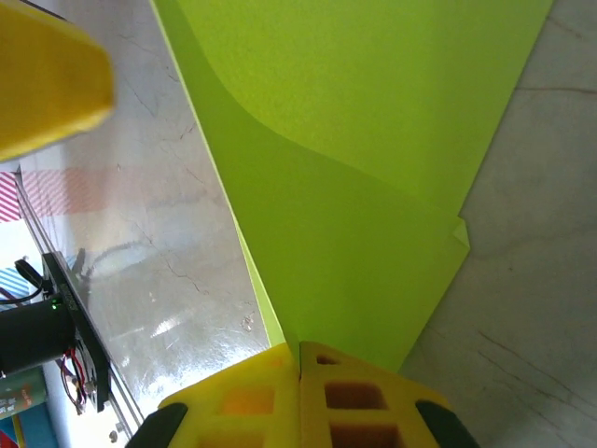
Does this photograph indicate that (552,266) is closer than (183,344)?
Yes

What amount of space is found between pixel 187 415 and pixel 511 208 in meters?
0.068

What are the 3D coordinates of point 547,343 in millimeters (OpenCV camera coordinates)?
(47, 22, 67)

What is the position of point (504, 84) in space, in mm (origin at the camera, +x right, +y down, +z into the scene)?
(38, -25, 65)

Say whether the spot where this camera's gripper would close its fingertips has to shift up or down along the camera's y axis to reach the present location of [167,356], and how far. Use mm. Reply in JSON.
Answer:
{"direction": "down", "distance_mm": 40}

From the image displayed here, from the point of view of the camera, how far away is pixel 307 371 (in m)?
0.074

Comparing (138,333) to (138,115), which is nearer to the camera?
(138,115)

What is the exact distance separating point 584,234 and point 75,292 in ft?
1.384

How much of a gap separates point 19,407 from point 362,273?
82.3 cm

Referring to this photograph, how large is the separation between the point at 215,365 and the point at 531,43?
6.40 inches

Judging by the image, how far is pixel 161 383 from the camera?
0.227 meters

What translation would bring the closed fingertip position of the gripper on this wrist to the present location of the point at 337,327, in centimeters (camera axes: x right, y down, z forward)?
(1.0, -0.8, 0.5)

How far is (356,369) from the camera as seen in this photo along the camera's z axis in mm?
75

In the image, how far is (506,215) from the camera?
0.069m

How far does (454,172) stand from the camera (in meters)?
0.074

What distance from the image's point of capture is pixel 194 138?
0.148 metres

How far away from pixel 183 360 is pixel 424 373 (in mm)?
146

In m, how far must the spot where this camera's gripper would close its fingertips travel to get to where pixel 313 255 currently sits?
0.028

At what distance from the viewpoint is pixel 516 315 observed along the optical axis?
71mm

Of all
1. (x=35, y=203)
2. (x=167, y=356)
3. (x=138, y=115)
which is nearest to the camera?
(x=138, y=115)

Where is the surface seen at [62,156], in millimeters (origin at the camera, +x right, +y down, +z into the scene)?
(-204, -61, 319)

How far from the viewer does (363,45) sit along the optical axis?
84mm

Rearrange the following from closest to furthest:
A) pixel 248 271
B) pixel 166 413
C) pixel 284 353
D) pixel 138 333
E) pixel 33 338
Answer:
pixel 166 413 < pixel 284 353 < pixel 248 271 < pixel 138 333 < pixel 33 338

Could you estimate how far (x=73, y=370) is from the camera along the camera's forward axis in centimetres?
36.5

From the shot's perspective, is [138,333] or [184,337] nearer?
[184,337]

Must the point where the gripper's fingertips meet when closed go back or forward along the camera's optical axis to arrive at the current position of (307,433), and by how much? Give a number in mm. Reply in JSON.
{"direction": "back", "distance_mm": 38}
